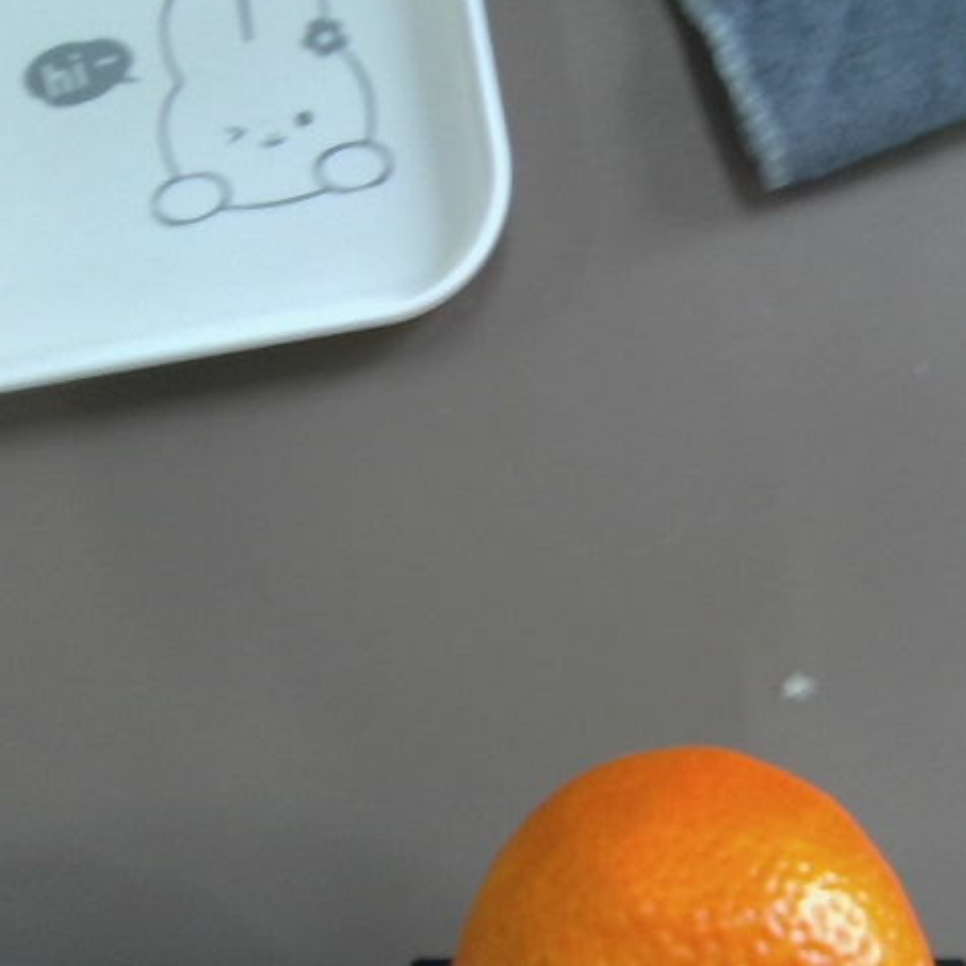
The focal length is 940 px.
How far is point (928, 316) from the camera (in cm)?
21.5
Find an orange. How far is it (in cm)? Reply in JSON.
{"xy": [680, 855], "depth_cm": 12.4}
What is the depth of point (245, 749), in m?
0.225
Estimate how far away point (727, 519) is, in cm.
21.8
